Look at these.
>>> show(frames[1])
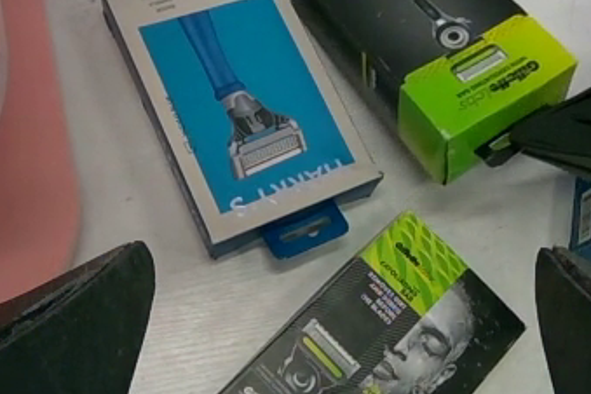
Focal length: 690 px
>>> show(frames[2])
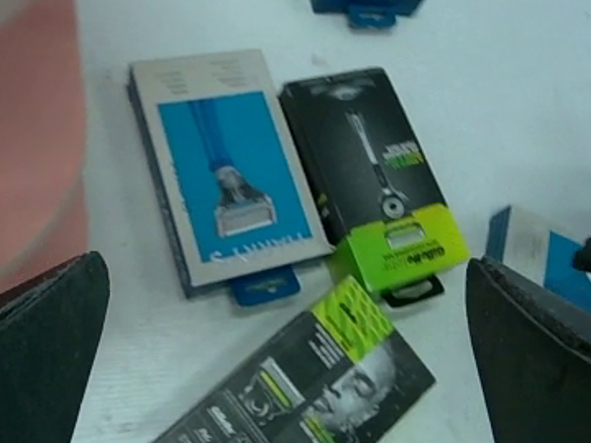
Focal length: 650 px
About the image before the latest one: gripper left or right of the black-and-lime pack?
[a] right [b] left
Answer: b
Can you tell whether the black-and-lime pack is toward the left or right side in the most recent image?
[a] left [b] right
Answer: b
